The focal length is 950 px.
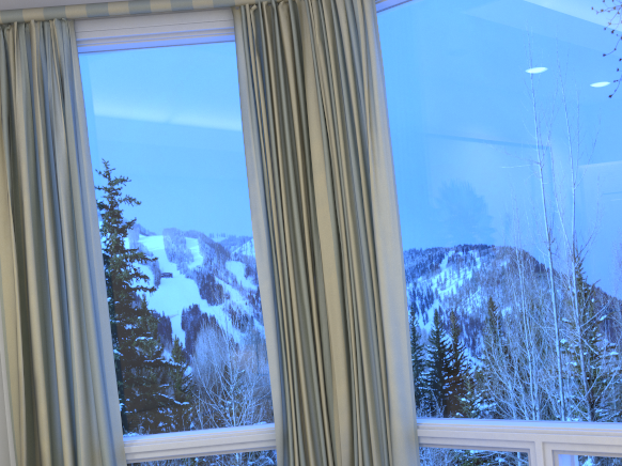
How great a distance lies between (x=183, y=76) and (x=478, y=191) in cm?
121

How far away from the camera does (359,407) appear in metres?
3.33

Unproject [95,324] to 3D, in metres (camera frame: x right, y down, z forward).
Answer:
(-0.77, 0.33, 3.36)

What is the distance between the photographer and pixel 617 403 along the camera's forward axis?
283cm

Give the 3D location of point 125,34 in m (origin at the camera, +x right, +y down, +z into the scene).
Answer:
(-0.68, -0.72, 3.51)

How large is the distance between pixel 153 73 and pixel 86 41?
0.88ft

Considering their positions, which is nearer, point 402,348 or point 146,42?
point 402,348

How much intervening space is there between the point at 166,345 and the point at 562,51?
1723 mm

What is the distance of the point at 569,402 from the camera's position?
2.93 m

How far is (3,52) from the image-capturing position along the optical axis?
11.2 feet

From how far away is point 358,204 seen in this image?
11.0 feet

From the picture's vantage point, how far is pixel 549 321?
2.98 metres

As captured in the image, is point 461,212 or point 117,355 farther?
point 117,355

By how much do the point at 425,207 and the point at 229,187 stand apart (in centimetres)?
76

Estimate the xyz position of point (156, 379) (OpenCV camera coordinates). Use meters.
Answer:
(-0.58, 0.55, 3.51)

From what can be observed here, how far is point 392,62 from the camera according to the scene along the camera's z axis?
339 centimetres

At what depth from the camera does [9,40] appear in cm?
343

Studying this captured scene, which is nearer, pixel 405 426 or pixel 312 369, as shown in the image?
pixel 405 426

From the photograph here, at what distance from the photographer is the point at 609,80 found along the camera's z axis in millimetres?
2852

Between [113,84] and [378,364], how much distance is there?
144 centimetres

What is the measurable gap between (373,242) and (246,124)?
2.11 feet
